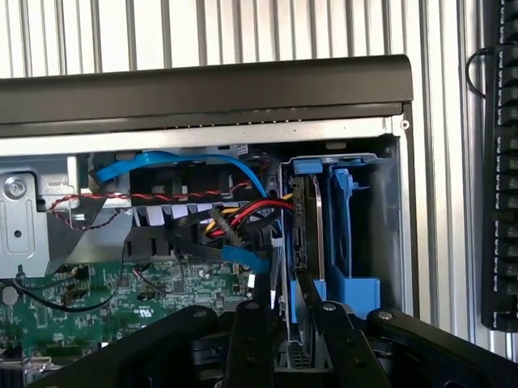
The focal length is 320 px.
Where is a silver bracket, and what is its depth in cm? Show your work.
Location: (24, 238)
Endpoints: (24, 173), (24, 273)
Size in the image = 273 − 173 = 100 px
Real size ≈ 8.2 cm
Distance from the camera = focal length × real size / size in the image = 320 × 8.2 / 100 = 26.2 cm
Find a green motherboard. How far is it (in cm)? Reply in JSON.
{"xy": [44, 331], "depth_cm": 34.7}
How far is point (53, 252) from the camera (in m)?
0.26
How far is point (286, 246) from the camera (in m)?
0.21
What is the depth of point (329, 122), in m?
0.18
